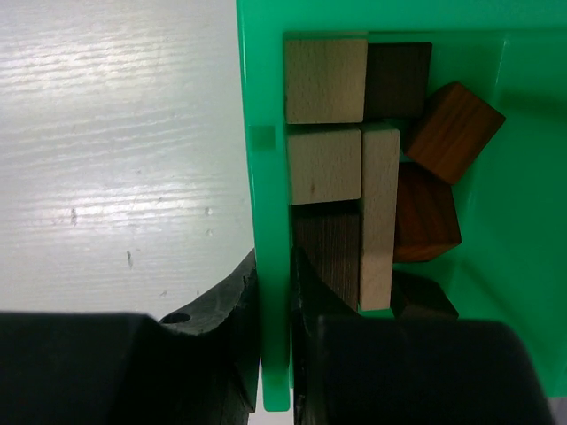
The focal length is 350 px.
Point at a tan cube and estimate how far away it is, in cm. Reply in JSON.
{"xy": [323, 158], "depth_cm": 13.6}
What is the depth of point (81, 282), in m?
0.20
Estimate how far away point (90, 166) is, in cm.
17.1
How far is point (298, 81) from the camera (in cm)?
12.4
